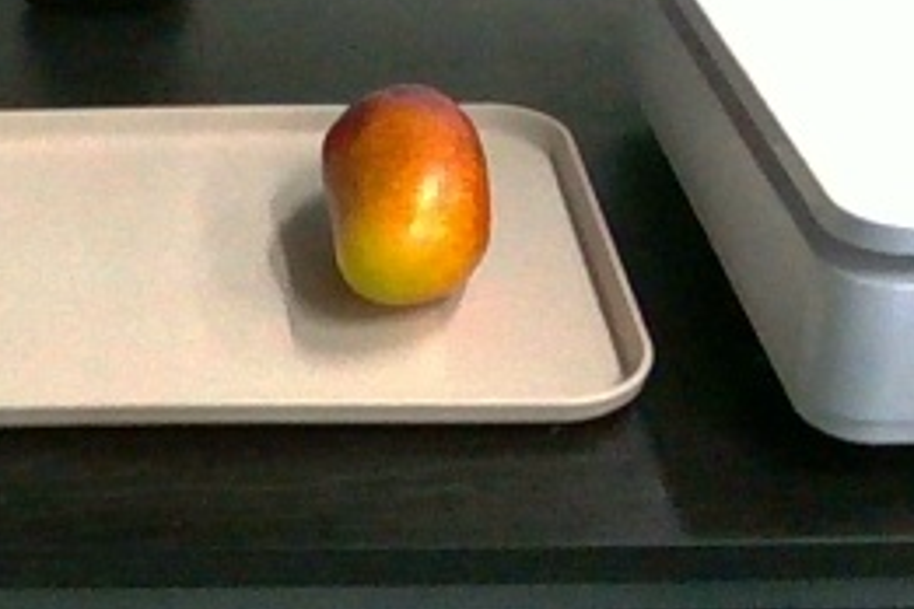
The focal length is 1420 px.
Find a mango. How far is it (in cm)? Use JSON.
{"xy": [404, 197], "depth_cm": 48.3}
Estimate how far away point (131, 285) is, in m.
0.52
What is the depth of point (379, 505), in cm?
41.7
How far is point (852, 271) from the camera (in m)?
0.39
